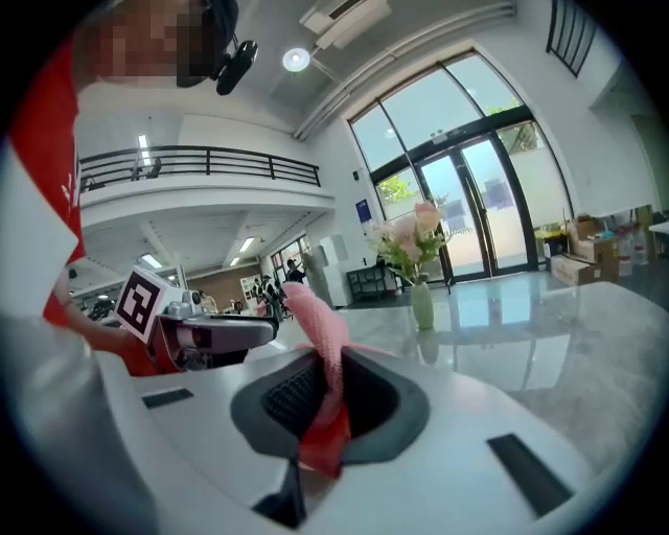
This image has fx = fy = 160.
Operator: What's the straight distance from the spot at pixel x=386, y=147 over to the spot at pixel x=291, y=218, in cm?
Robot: The vector from the spot at pixel x=386, y=147 to the spot at pixel x=291, y=218 has a length of 299.0 centimetres.
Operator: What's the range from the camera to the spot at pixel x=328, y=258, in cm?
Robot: Looking through the camera, the spot at pixel x=328, y=258 is about 387.2 centimetres away.
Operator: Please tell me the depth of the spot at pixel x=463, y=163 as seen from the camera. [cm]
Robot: Along the camera's viewing axis, the spot at pixel x=463, y=163 is 202.5 centimetres out.
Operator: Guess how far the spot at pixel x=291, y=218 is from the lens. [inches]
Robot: Measured from the camera, the spot at pixel x=291, y=218 is 165.0 inches away.
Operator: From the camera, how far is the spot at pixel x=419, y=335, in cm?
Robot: In camera coordinates, the spot at pixel x=419, y=335 has a depth of 37.2 centimetres.
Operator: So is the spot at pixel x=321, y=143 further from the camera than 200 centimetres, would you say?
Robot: Yes.
